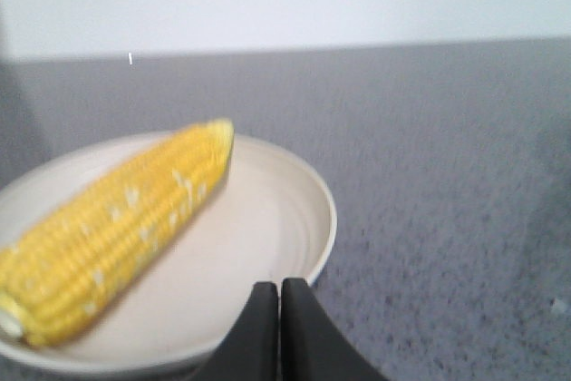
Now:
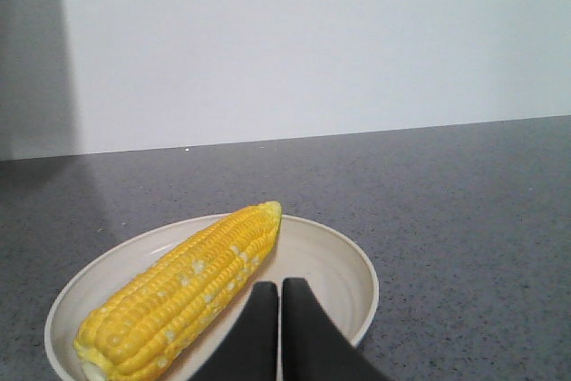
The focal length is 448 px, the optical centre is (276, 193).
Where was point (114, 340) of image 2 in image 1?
[28, 284]
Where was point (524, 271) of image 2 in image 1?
[486, 202]
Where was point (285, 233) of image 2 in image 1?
[237, 158]
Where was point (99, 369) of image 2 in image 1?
[13, 317]
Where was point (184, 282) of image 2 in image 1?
[115, 215]
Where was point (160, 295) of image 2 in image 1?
[85, 230]
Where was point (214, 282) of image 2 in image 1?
[152, 215]
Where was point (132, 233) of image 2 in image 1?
[63, 154]
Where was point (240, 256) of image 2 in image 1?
[184, 184]
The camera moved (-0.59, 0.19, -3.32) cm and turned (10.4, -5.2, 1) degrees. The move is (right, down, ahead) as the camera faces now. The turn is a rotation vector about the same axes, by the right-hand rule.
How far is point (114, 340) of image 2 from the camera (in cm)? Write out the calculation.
Same point in image 1: (28, 284)
Lens distortion: small
Corrected for the turn = (28, 284) rotated by (-10.4, 5.2, -1) degrees = (69, 371)
Disparity in x = 69 − 114 = -45 px
Pixels from centre = 69 − 276 = -207 px
Depth = (focal length × move right − pixels from centre × move ahead) ÷ disparity = (448 × (-0.59) − (-207) × (-3.32)) ÷ (-45) = (-264.32 − 687.24) ÷ (-45) = -951.56 ÷ (-45) = 21.1 cm
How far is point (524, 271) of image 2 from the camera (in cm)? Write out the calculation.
Same point in image 1: (486, 202)
Lens distortion: small
Corrected for the turn = (486, 202) rotated by (-10.4, 5.2, -1) degrees = (544, 283)
Disparity in x = 544 − 524 = 20 px
Pixels from centre = 544 − 276 = 268 px
Depth = (focal length × move right − pixels from centre × move ahead) ÷ disparity = (448 × (-0.59) − 268 × (-3.32)) ÷ 20 = (-264.32 − (-889.76)) ÷ 20 = 625.44 ÷ 20 = 31.3 cm
